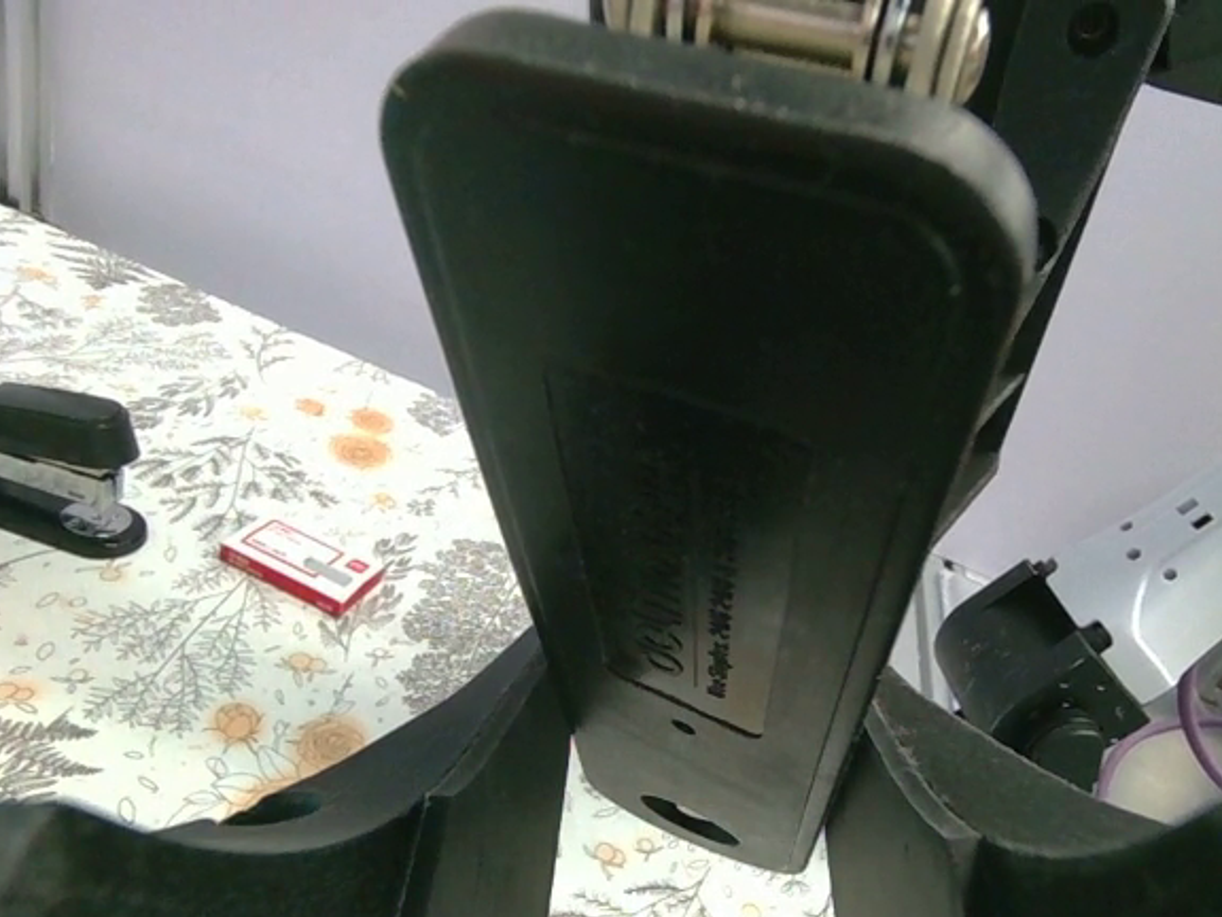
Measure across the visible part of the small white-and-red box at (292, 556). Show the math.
Actual span ≈ 7.2 cm
Edges: (241, 531), (366, 594)
Span in pixels = √((366 − 241)² + (594 − 531)²) = 140 px
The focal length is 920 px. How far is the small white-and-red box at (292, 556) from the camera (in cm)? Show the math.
Depth = focal length × actual span ÷ span in pixels = 920 × 7.2 ÷ 140 = 47.3 cm
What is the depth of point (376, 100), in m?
0.65
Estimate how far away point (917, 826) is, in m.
0.08
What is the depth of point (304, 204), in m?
0.69
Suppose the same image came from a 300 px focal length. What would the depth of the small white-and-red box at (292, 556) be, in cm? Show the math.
Depth = focal length × actual span ÷ span in pixels = 300 × 7.2 ÷ 140 = 15.4 cm
